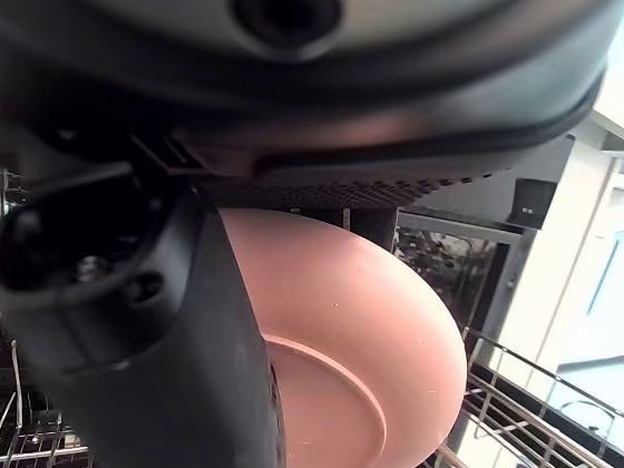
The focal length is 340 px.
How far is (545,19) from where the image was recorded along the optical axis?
0.04 metres

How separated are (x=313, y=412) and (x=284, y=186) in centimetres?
7.9

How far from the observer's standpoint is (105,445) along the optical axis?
0.202ft

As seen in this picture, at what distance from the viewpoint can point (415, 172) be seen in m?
0.06

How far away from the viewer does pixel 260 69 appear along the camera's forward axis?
46mm

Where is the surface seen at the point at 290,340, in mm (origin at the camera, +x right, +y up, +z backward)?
(-7, -33, -101)

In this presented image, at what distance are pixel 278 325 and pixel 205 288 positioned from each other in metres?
0.04

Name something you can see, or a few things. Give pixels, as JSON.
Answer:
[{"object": "pink plate", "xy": [361, 354]}]

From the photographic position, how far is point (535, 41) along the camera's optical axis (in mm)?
44

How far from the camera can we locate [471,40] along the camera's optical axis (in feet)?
0.14

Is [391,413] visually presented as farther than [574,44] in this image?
Yes

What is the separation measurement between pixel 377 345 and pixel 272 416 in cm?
3.9

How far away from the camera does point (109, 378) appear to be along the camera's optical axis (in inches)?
2.14

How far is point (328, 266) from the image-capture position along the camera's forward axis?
0.10 meters

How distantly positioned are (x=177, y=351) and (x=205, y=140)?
0.122 ft

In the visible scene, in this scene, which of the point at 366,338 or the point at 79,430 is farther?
the point at 366,338

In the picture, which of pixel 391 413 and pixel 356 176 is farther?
pixel 391 413

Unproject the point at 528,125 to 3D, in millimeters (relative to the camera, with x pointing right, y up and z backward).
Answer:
(33, 17, -53)
